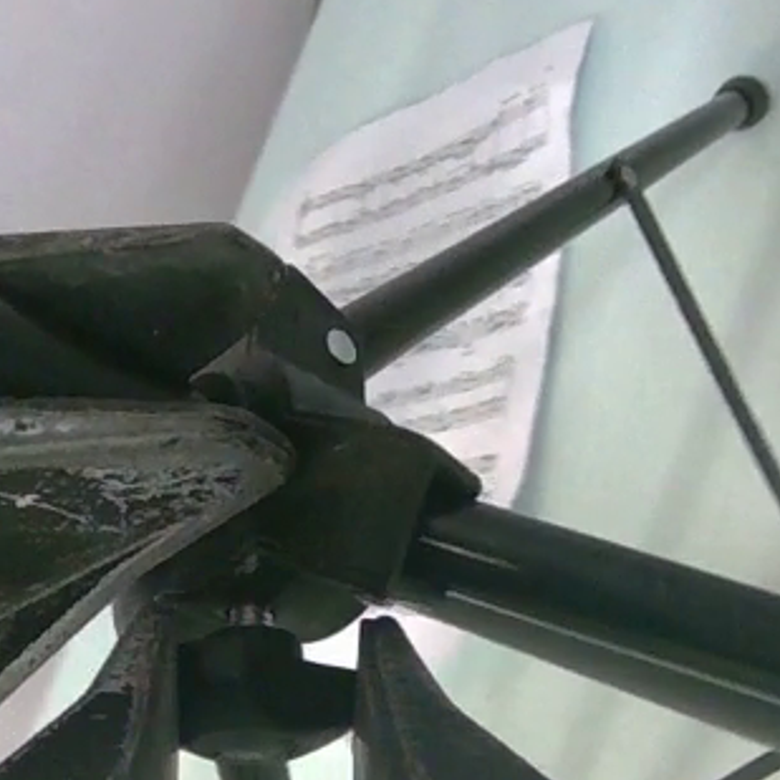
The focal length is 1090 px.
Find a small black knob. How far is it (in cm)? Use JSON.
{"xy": [261, 685], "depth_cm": 13.8}
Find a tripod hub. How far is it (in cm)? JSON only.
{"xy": [329, 448], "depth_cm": 13.3}
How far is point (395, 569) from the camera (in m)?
0.13
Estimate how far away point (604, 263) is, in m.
0.43
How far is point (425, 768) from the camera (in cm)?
9.2
